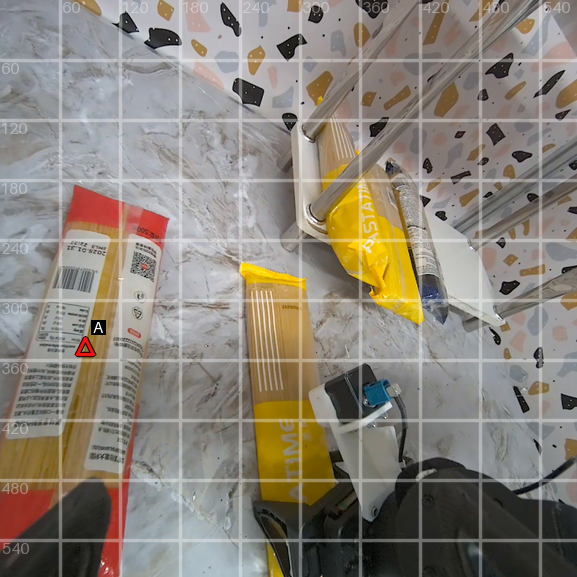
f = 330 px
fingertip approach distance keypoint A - 150 millimetres
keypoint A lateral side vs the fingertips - left
